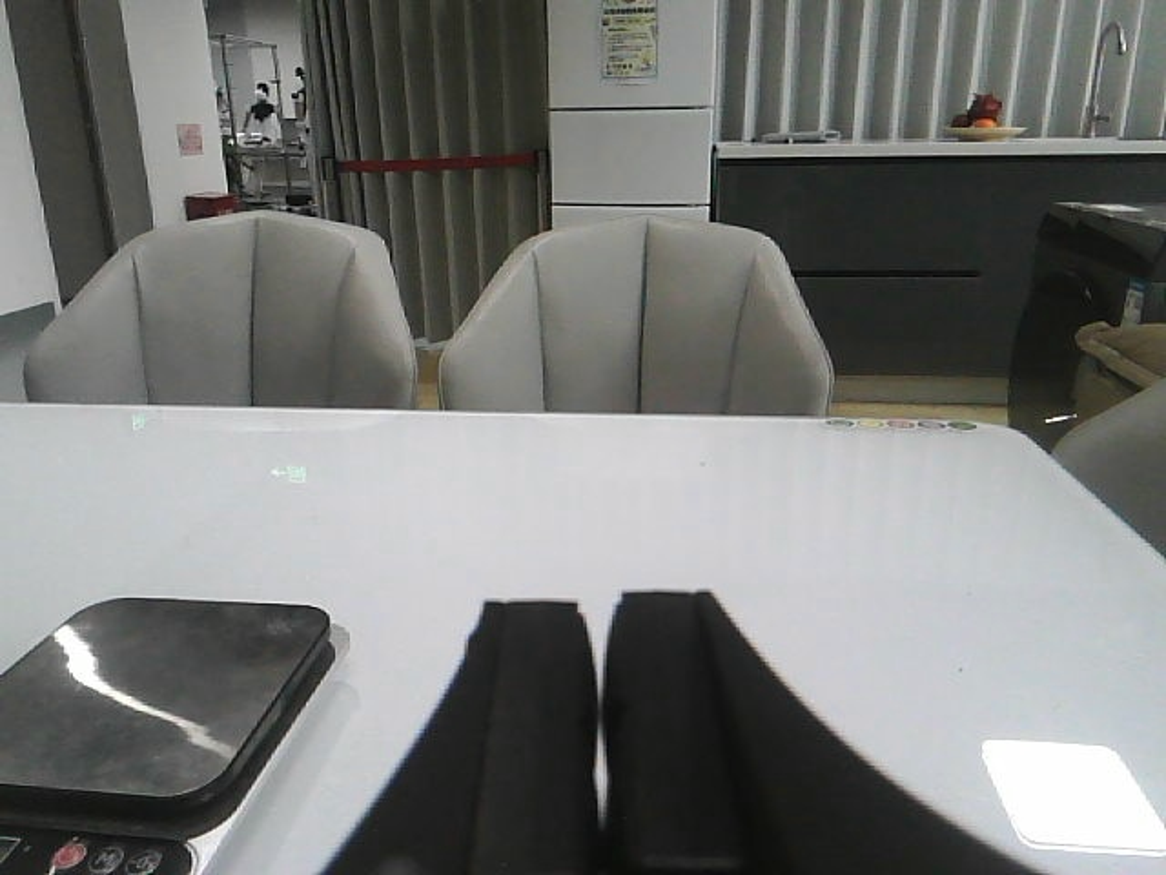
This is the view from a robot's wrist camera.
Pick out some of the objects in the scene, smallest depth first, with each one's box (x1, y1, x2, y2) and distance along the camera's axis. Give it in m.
- gray upholstered chair: [1053, 379, 1166, 554]; 0.746 m
- gray upholstered chair: [439, 217, 833, 416]; 1.185 m
- gray upholstered chair: [24, 211, 415, 408]; 1.230 m

